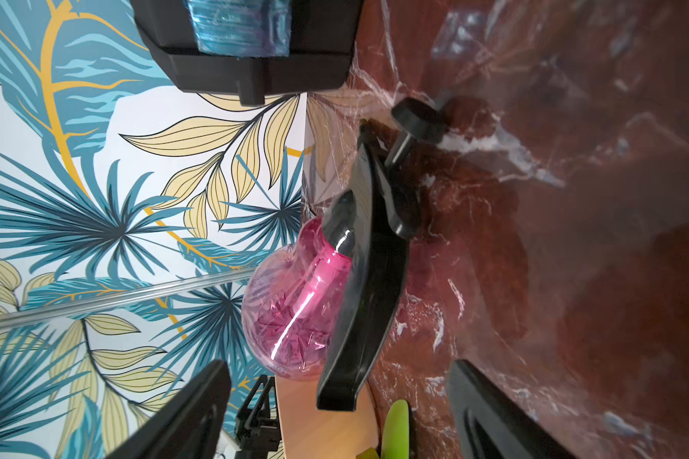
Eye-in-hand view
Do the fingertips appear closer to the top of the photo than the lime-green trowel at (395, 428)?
Yes.

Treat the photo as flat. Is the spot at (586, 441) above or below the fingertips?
The spot at (586, 441) appears below the fingertips in the photo.

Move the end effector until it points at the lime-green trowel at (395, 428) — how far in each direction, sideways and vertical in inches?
About 2.4 inches to the right and 8.3 inches down.

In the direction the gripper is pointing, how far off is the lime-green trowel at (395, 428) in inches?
Approx. 3.6 inches.

